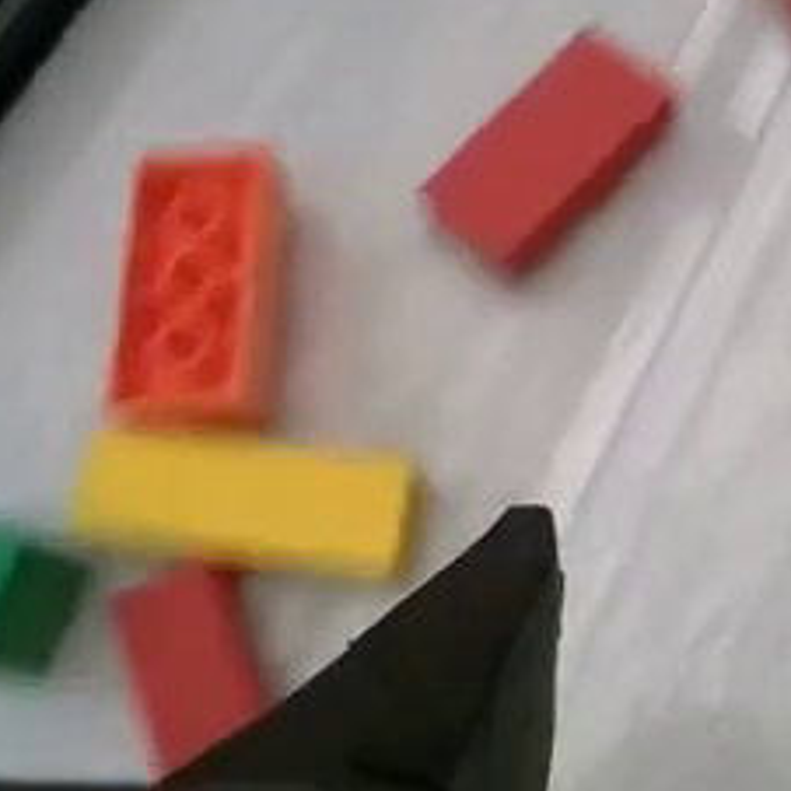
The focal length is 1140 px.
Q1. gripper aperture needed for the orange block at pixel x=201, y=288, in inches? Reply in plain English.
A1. The real width of the orange block at pixel x=201, y=288 is roughly 1.4 inches.

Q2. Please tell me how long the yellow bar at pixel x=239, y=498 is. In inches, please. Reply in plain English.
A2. The estimated length of the yellow bar at pixel x=239, y=498 is 2.9 inches.

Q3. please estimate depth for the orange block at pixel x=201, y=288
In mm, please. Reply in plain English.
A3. The z-distance from the camera to the orange block at pixel x=201, y=288 is 266 millimetres.

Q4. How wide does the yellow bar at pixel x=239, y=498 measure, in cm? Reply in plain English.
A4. A gripper closing on the yellow bar at pixel x=239, y=498 needs an opening of about 2.6 centimetres.

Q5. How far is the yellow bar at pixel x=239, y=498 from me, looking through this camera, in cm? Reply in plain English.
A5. The depth of the yellow bar at pixel x=239, y=498 is 24.9 centimetres.

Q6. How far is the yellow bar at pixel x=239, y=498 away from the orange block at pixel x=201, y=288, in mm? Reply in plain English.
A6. A straight line from the yellow bar at pixel x=239, y=498 to the orange block at pixel x=201, y=288 would be 52 millimetres long.

